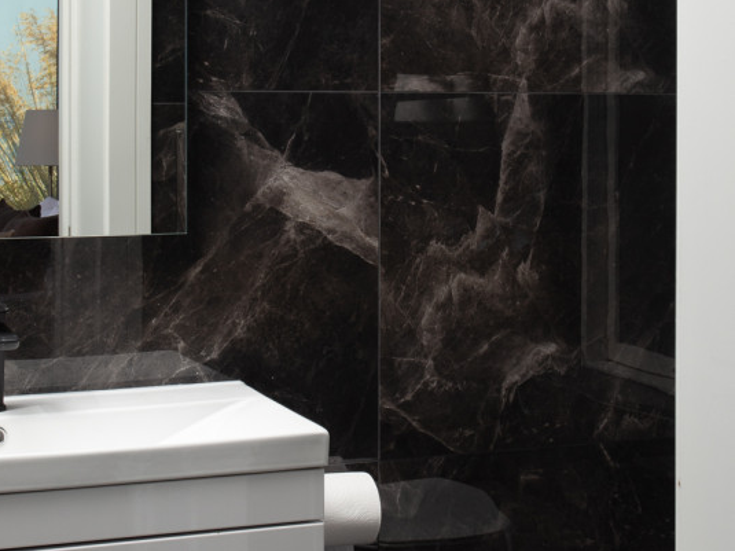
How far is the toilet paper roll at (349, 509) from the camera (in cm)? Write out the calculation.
Edge pixels: (352, 472), (352, 546)
Physical span ≈ 13.1 cm
Apparent span = 546 − 472 = 74 px
Focal length ≈ 1220 px
Distance = focal length × physical span ÷ apparent span = 1220 × 13.1 ÷ 74 = 216.0 cm
